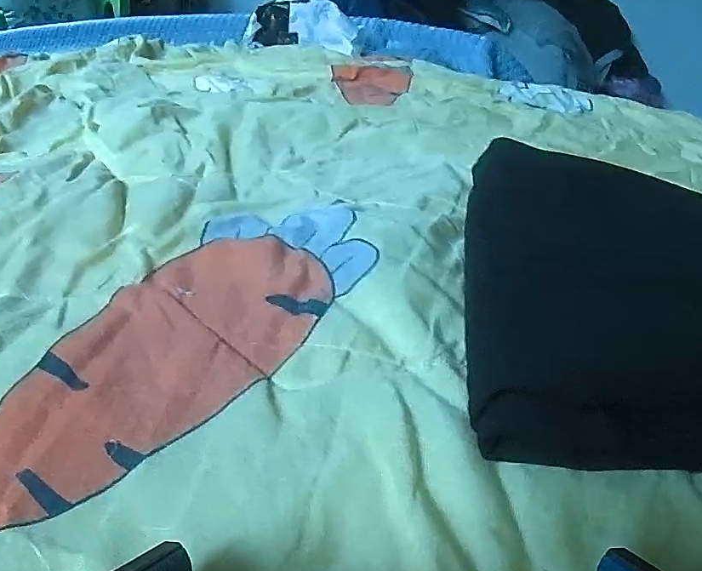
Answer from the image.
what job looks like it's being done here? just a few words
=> folding laundry on a bed
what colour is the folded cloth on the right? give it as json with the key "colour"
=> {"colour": "black"}
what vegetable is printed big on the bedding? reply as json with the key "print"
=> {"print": "carrot"}
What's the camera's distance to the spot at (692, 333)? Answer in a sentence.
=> The photo places the spot at (692, 333) at a depth of 21.8 cm.
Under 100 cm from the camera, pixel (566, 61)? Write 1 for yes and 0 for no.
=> 0
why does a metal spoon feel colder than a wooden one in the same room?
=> metal conducts heat away from your hand faster than wood does.
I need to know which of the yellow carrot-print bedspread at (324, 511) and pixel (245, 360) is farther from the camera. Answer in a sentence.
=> For the yellow carrot-print bedspread at (324, 511) versus pixel (245, 360), the deeper object is pixel (245, 360).
